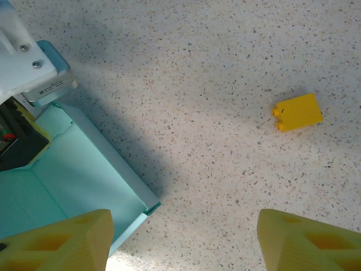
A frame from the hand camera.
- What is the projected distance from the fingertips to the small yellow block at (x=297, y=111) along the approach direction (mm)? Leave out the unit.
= 148
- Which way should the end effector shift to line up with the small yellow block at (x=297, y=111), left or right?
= right
